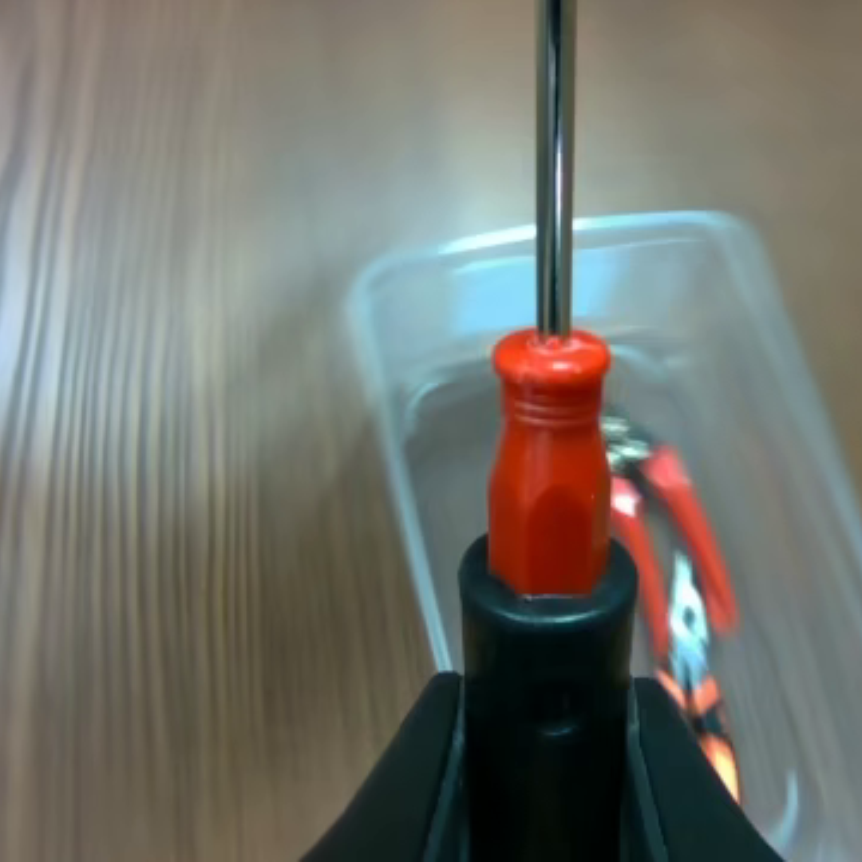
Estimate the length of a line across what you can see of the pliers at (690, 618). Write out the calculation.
Real size ≈ 18.3 cm
Edges: (633, 425), (739, 783)
Size in the image = √((739 − 633)² + (783 − 425)²) = 373 px
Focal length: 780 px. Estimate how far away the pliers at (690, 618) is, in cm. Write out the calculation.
Distance = focal length × real size ÷ size in the image = 780 × 18.3 ÷ 373 = 38.3 cm
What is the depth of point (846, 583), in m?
0.418
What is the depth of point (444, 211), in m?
0.431
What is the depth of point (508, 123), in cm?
45.9
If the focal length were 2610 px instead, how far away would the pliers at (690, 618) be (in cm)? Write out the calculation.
Distance = focal length × real size ÷ size in the image = 2610 × 18.3 ÷ 373 = 128.1 cm
